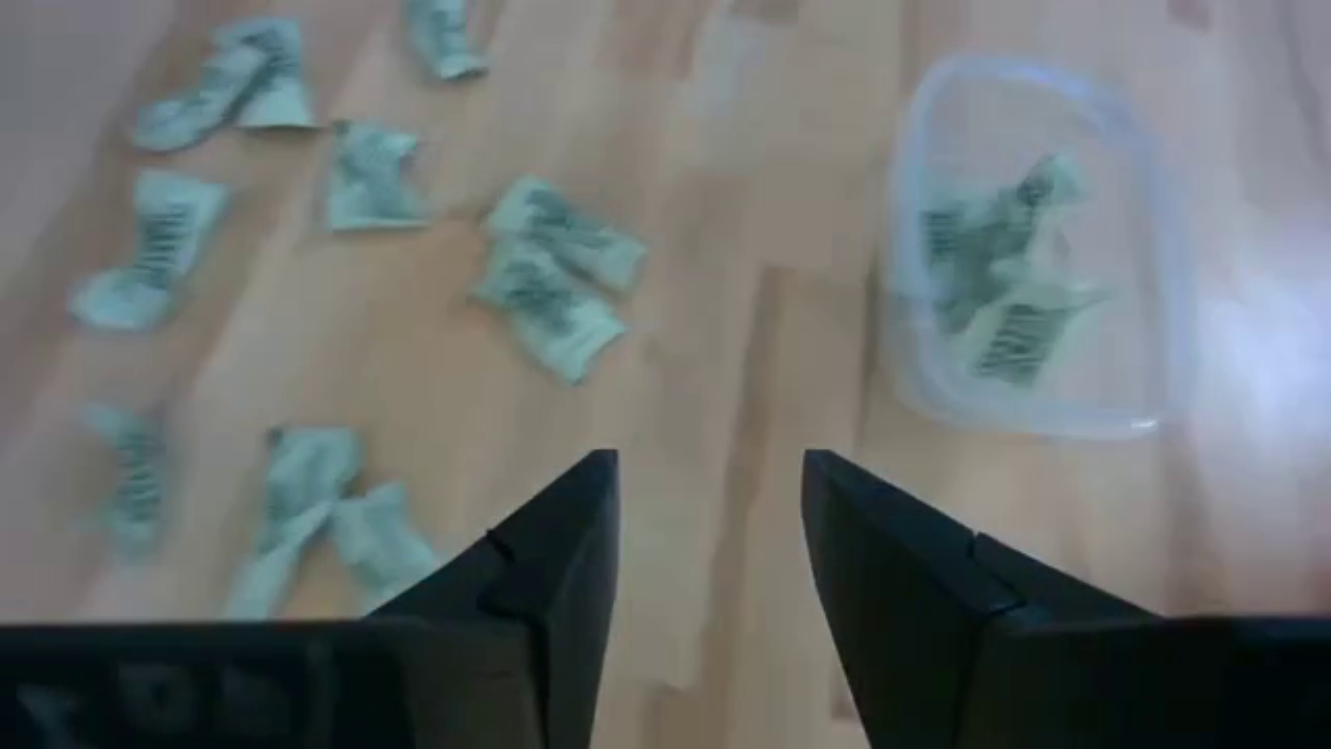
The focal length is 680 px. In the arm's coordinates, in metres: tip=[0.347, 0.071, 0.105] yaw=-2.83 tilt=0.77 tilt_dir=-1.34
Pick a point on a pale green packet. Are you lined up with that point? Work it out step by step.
Pale green packet: at (533, 215)
Spot straight below the gripper: (667, 573)
Offset right in the image: about -0.050 m
Offset up in the image: about 0.124 m
Image right, in the arm's axes = (cos(yaw), sin(yaw)) = (cos(-2.83), sin(-2.83)) = (-0.952, -0.307)
Image up, in the arm's axes = (-sin(yaw), cos(yaw)) = (0.307, -0.952)
Move = offset right * image right + offset up * image up = -0.050 * (-0.952, -0.307) + 0.124 * (0.307, -0.952) = (0.086, -0.103) m
Target = tip + move = (0.347, 0.071) + (0.086, -0.103) = (0.433, -0.032) m
Distance to move = sqrt(0.086^2 + (-0.103)^2) = 0.134 m
Lined up (within 0.02 m)? 0.134 >= 0.02, so no
